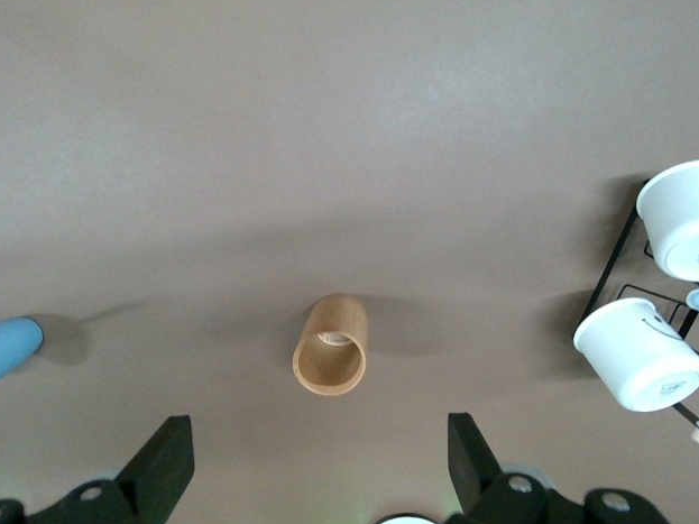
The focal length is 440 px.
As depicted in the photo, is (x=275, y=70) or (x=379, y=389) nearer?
(x=275, y=70)

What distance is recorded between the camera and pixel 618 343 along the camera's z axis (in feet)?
1.47

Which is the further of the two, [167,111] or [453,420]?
[167,111]

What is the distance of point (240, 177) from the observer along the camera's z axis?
560mm

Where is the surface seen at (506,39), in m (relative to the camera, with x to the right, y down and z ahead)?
(0.182, -0.257, 0.498)

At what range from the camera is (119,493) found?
105 millimetres

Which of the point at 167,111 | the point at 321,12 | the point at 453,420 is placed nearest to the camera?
the point at 453,420

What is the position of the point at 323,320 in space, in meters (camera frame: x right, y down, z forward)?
(-0.030, 0.068, 0.507)

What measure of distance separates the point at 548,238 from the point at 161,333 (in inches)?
21.56

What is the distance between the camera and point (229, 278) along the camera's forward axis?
0.60 m

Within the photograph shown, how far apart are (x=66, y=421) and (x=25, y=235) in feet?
0.97

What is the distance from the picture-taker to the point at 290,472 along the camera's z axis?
26.40 inches

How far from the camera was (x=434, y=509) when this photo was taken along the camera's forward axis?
0.67m

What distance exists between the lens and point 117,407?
2.172 feet

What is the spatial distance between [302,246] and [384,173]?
0.14m

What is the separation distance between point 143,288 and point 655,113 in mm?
694

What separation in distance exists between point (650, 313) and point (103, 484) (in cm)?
51.9

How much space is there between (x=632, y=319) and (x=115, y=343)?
0.67m

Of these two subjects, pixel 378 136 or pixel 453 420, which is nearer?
pixel 453 420

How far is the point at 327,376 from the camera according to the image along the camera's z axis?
52.0 centimetres

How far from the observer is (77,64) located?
538 mm

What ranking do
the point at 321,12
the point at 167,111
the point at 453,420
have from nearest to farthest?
the point at 453,420, the point at 321,12, the point at 167,111

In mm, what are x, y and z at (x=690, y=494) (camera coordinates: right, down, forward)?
(499, 340, 632)
